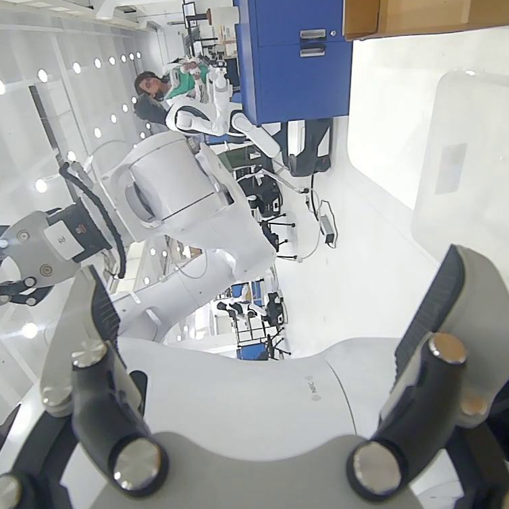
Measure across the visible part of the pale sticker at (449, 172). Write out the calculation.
Physical span ≈ 5.7 cm
Opposite edges: (445, 193), (455, 144)
Apparent span = √((455 − 445)² + (193 − 144)²) = 50 px
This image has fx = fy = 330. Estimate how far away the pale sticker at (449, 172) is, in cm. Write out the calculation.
Distance from the camera = focal length × physical span ÷ apparent span = 330 × 5.7 ÷ 50 = 37.6 cm
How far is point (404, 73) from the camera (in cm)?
52.3
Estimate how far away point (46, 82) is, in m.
4.68
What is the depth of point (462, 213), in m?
0.42
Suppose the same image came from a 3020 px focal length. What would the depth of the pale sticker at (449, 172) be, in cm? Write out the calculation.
Distance from the camera = focal length × physical span ÷ apparent span = 3020 × 5.7 ÷ 50 = 344.3 cm
